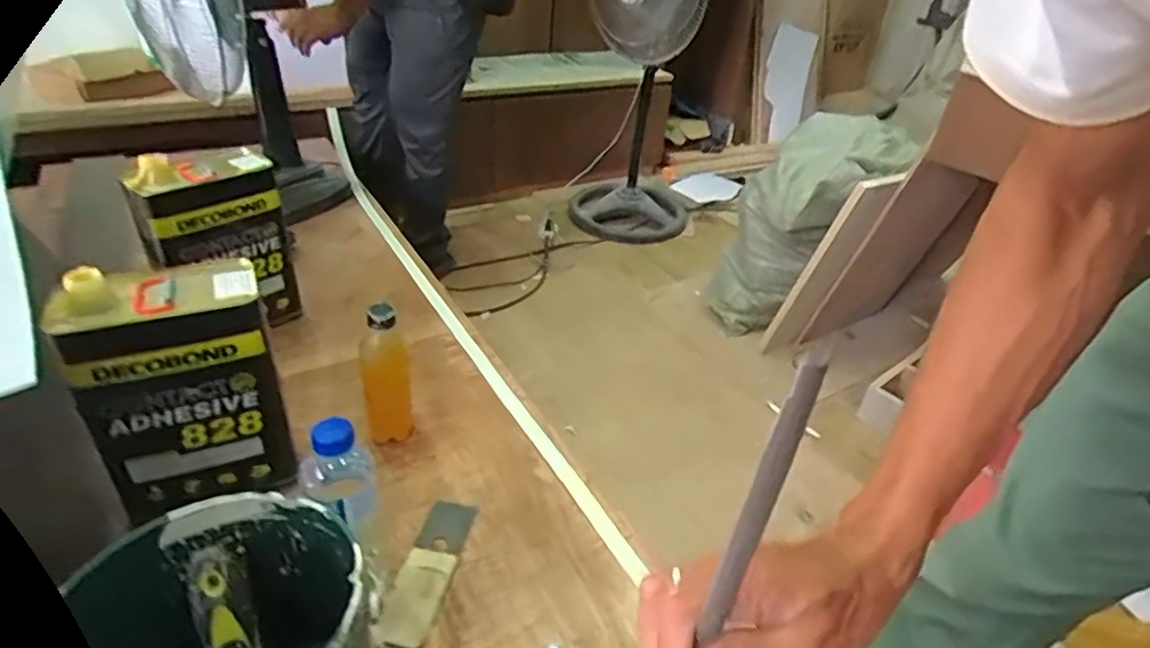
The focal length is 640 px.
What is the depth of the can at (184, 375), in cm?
63.3
